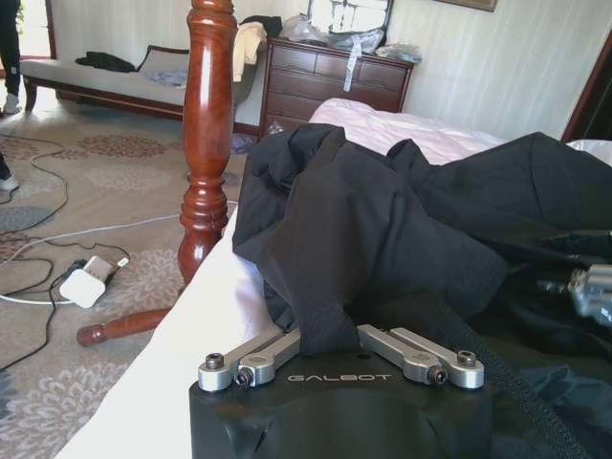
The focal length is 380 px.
<question>Tell me the distance from the viewpoint to point (116,323).</question>
<answer>3.3 feet</answer>
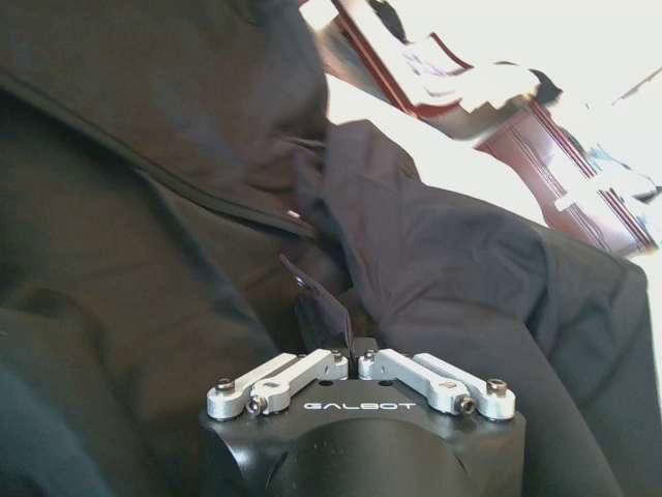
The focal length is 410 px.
<question>Tell me the distance from the viewpoint to point (454,166).</question>
<answer>2.7 feet</answer>
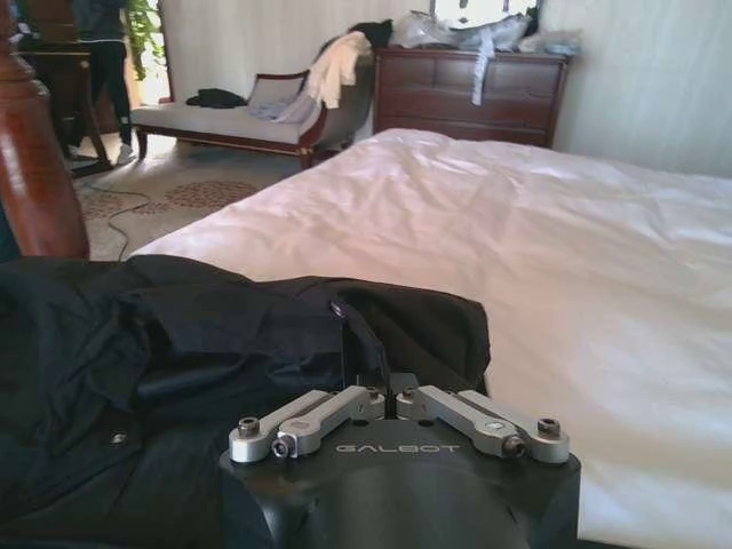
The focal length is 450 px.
<question>Tell me the distance from the viewpoint to point (29,121).</question>
<answer>2.1 feet</answer>
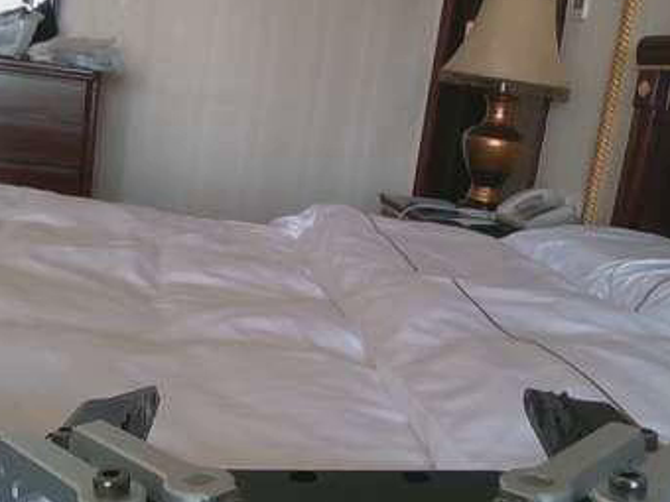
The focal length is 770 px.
<question>Tell me the distance from the viewpoint to point (341,376).</question>
<answer>2.9 feet</answer>
